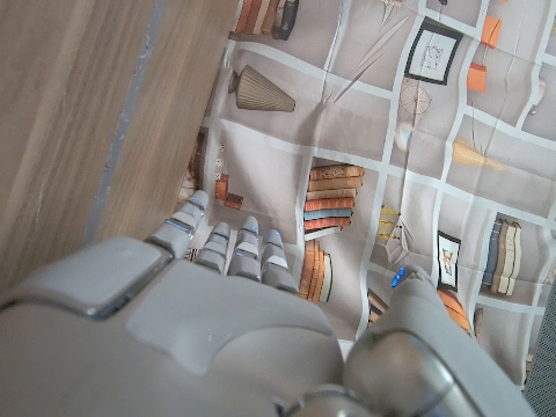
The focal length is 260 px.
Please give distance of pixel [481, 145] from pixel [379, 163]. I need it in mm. 247
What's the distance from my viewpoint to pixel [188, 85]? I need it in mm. 364
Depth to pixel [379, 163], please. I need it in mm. 525
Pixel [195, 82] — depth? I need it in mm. 388
